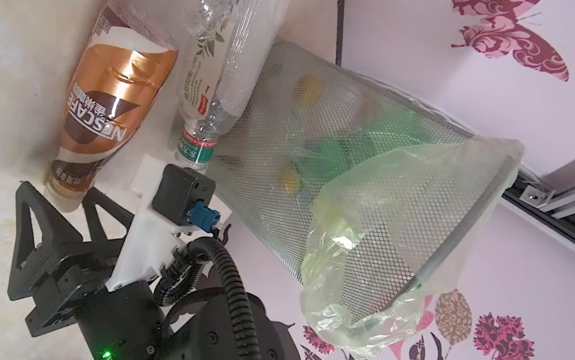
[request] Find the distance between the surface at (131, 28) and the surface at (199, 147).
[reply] 6.8 in
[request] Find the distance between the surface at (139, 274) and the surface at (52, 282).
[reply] 2.2 in
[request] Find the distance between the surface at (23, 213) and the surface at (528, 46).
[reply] 24.0 in
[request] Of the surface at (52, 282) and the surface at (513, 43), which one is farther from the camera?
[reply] the surface at (513, 43)
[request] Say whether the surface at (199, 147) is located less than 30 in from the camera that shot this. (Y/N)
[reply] Y
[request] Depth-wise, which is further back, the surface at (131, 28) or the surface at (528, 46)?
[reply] the surface at (528, 46)
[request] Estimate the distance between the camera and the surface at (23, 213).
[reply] 9.0 in
